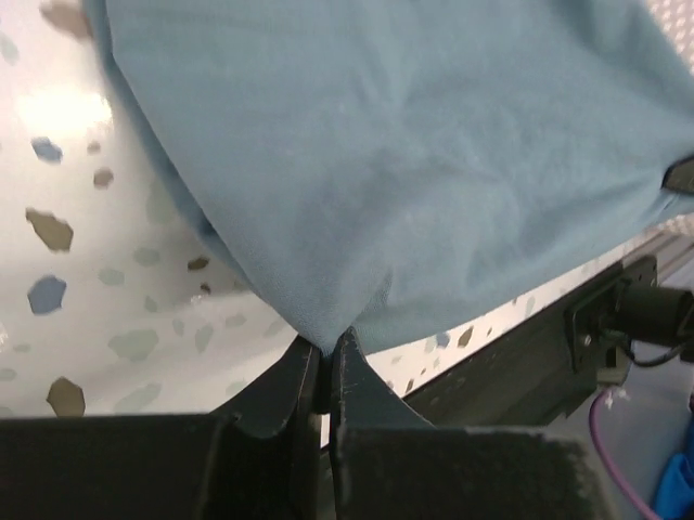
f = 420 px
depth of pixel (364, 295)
~15.4 centimetres.

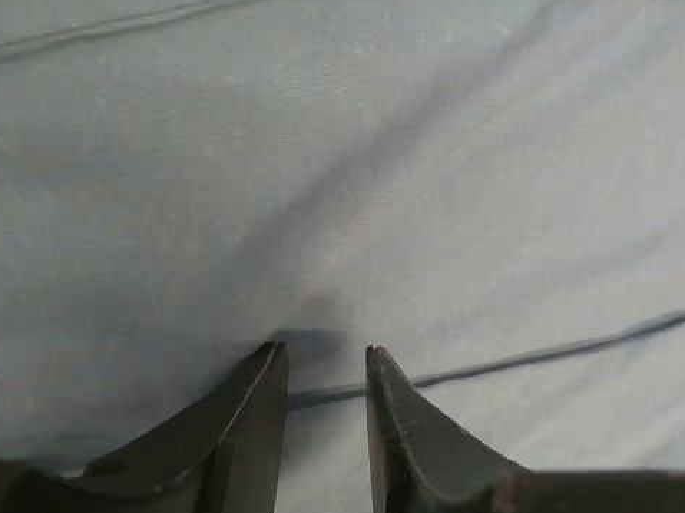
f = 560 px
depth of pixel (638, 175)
~20.1 centimetres.

